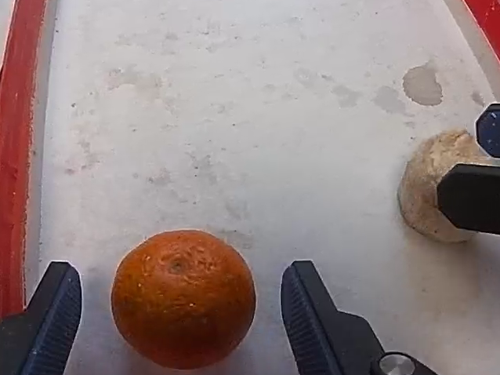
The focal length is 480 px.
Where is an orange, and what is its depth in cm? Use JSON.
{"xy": [182, 299], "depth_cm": 10.7}
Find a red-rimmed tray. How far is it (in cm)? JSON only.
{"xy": [16, 121], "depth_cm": 14.4}
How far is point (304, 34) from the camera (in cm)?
19.5
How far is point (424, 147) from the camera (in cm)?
14.1
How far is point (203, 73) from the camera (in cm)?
18.1
